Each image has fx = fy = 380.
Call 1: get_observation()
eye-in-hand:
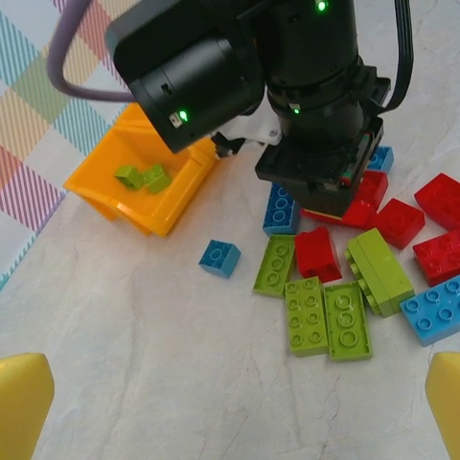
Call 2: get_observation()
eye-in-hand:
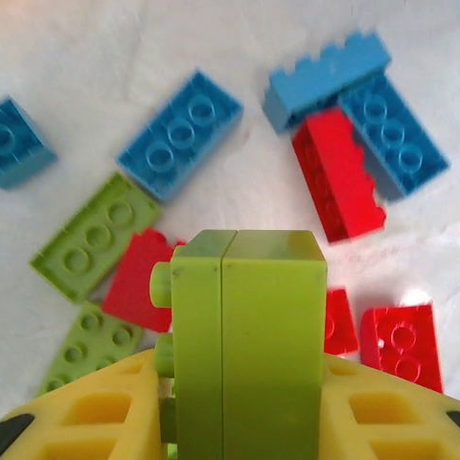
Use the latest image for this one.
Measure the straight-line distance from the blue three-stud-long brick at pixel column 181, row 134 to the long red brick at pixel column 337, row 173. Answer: roughly 80 millimeters
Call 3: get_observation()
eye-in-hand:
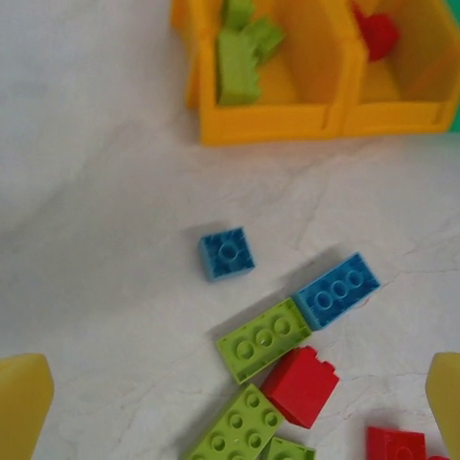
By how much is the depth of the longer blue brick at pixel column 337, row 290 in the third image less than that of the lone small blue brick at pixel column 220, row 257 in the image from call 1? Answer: 111 millimeters
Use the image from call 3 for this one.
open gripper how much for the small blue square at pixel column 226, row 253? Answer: roughly 35 millimeters
